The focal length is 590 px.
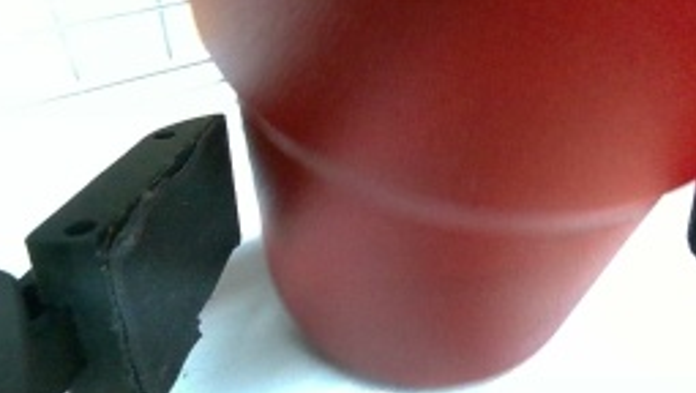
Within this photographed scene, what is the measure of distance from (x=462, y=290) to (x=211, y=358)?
0.062 metres

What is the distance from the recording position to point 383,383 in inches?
4.81

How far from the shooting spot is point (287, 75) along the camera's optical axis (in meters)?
0.063

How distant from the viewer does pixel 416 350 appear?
0.106 metres

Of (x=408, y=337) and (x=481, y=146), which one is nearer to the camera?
(x=481, y=146)

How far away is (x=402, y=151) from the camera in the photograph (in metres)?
0.063

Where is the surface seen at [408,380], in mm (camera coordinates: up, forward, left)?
(-36, 118, -12)

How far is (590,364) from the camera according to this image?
0.414 feet

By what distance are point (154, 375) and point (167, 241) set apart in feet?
0.057

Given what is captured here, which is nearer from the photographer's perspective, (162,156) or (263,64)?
(263,64)

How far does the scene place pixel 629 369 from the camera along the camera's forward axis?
4.95 inches

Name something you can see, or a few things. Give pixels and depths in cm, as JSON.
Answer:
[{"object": "red cup", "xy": [489, 110], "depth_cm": 5.6}]

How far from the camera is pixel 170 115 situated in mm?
167

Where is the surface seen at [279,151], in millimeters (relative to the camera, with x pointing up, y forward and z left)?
(6, 77, 8)

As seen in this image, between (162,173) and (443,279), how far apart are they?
4.2cm

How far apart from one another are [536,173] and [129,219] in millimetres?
50

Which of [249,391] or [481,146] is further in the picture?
[249,391]

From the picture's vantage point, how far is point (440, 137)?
60 mm
